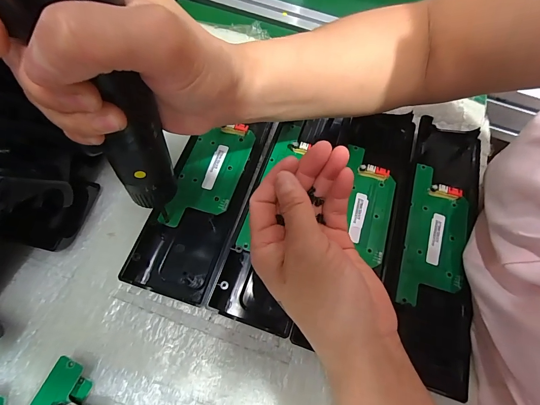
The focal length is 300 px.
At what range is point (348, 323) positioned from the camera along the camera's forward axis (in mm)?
152

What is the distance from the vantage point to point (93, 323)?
0.237m

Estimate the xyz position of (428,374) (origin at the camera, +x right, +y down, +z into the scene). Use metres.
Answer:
(0.122, 0.132, 0.233)

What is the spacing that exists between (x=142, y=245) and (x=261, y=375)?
141mm

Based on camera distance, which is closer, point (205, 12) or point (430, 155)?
point (430, 155)

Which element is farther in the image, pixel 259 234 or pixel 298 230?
pixel 259 234

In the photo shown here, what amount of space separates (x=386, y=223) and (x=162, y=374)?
8.71 inches

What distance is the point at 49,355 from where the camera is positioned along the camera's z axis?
0.228 meters

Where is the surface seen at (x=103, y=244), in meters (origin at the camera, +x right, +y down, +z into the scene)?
(-0.145, 0.037, 0.262)

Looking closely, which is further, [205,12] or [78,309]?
[205,12]

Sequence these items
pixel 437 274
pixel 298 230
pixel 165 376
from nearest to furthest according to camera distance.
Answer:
1. pixel 298 230
2. pixel 165 376
3. pixel 437 274

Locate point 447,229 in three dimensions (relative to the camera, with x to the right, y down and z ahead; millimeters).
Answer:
(160, 25, 274)

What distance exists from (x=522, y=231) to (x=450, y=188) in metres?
0.123

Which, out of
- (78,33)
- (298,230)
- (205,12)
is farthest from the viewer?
(205,12)

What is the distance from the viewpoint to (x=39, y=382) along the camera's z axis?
0.722 ft

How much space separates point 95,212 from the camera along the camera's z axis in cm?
27.3

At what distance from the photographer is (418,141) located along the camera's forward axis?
31.9cm

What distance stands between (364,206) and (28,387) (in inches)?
11.73

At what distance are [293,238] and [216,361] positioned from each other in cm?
12.9

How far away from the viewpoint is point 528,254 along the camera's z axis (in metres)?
0.171

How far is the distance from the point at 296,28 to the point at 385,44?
0.218m

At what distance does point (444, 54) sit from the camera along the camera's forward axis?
0.231 meters

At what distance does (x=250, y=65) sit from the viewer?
0.164 m
